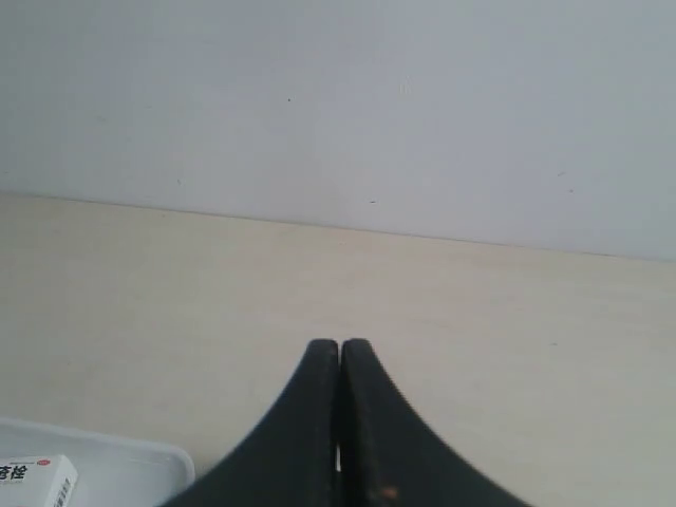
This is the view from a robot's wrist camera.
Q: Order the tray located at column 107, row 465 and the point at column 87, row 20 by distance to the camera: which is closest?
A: tray located at column 107, row 465
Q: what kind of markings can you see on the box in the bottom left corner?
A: it has dark printed characters, a small red mark and a barcode on it.
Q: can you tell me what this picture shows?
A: a dark two-fingered gripper points over a plain light tan surface against a pale wall, with part of a light-coloured tray holding a white box in the bottom left corner.
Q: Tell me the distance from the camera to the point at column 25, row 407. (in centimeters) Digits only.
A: 47.0
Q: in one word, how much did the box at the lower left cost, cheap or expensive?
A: unknown
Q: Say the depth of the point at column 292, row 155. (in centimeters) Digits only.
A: 61.2
